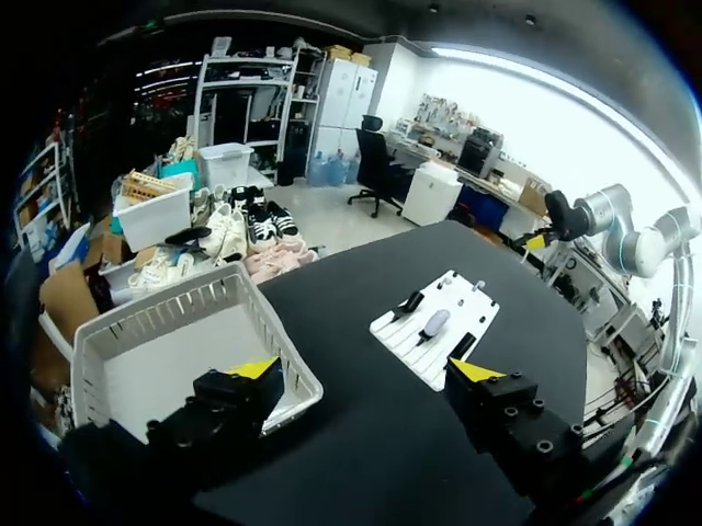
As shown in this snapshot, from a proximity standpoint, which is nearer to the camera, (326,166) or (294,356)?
(294,356)

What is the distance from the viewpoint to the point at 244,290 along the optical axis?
1.042ft

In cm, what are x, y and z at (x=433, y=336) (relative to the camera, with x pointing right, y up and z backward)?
(11.6, -10.6, -38.2)

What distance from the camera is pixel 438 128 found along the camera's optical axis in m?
2.927

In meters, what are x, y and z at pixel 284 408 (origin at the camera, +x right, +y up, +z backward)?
(-0.104, -0.167, -0.245)

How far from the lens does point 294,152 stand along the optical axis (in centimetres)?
281.3

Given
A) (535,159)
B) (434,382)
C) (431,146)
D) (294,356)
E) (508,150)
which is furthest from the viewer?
(431,146)

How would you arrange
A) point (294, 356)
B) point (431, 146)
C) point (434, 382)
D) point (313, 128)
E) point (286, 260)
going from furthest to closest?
point (431, 146)
point (313, 128)
point (286, 260)
point (434, 382)
point (294, 356)

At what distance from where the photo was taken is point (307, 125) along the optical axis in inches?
104.45

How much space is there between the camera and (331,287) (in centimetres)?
43.7

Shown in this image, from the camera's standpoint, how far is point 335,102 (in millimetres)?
2539

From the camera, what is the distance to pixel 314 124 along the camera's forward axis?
2667mm

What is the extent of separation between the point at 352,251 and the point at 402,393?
0.346m

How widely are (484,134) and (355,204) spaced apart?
74.30 inches

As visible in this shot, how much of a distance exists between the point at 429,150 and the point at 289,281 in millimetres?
3098

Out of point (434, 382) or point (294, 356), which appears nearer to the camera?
point (294, 356)

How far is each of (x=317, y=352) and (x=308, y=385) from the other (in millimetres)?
108

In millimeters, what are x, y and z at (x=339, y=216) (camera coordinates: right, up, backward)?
(-291, 632, -2390)

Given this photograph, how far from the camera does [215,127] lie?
5.987ft

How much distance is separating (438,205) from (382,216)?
0.649 metres

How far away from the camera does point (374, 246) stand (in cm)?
58.2

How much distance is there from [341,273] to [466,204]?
8.960ft

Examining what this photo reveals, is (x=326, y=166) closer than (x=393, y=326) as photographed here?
No
